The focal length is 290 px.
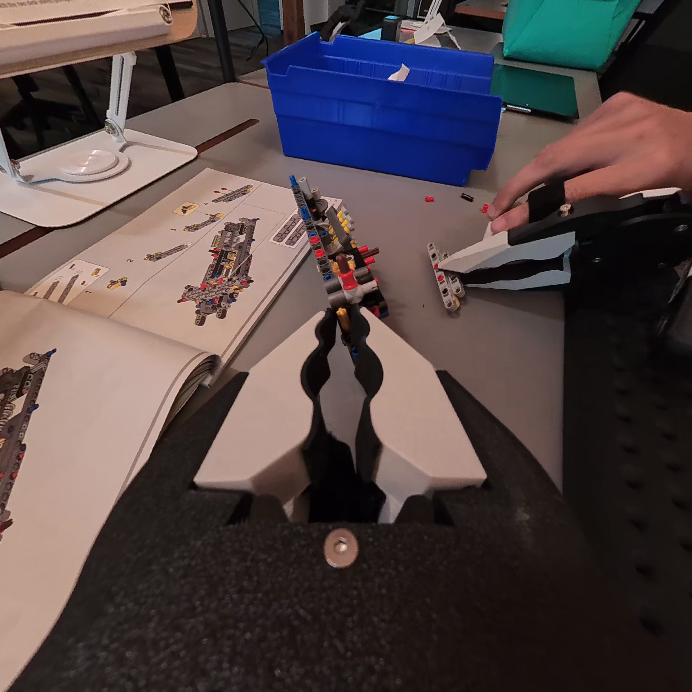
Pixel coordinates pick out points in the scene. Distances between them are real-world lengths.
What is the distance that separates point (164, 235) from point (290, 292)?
0.508 feet

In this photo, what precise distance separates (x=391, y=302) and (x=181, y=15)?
39.9 cm

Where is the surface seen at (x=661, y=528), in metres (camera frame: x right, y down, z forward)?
(0.167, 0.097, 0.154)

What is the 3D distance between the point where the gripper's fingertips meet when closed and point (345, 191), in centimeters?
29.5

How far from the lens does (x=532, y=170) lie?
0.220 meters

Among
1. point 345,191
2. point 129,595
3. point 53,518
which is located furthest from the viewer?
point 345,191

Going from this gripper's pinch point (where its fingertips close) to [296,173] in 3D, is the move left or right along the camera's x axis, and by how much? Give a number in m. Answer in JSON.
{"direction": "left", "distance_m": 0.068}

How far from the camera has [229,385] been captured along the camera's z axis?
0.091 m

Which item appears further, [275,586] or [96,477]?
[96,477]

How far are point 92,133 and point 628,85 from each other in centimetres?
137.2

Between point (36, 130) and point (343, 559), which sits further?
point (36, 130)

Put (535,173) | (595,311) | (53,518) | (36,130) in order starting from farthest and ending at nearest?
(36,130), (595,311), (535,173), (53,518)

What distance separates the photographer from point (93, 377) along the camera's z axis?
0.186m

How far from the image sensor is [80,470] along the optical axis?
16.0 cm

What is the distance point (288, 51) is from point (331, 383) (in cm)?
45.9

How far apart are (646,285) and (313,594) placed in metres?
0.375

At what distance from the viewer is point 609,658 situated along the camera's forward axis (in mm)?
40

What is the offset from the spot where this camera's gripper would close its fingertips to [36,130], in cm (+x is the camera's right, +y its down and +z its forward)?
(-173.9, -119.8, 148.1)

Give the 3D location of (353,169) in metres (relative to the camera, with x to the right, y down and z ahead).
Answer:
(0.010, -0.253, 0.416)

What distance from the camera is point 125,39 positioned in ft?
0.905

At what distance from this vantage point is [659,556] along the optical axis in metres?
0.147

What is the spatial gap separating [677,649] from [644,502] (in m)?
0.061

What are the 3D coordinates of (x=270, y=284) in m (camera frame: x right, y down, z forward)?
(-0.070, -0.057, 0.269)

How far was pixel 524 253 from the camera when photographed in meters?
0.224

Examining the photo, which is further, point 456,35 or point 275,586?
point 456,35

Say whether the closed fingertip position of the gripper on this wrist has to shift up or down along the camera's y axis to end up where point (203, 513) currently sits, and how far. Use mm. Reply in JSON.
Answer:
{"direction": "down", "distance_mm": 48}

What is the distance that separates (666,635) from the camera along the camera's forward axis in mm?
129
